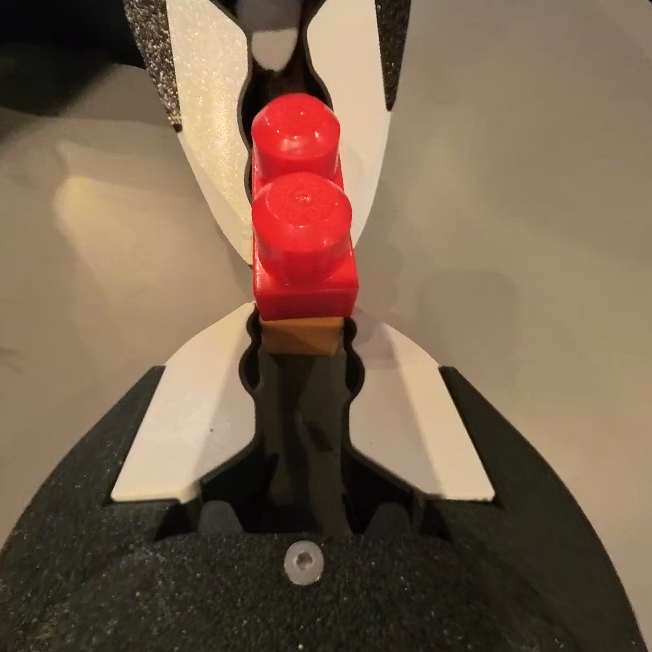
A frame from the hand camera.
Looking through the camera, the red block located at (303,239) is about 82 millimeters away.
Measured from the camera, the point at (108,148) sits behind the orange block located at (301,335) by 60 millimeters.
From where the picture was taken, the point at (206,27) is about 115 millimeters away.
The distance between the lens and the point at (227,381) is 85 millimeters.
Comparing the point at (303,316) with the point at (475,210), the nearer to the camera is the point at (303,316).
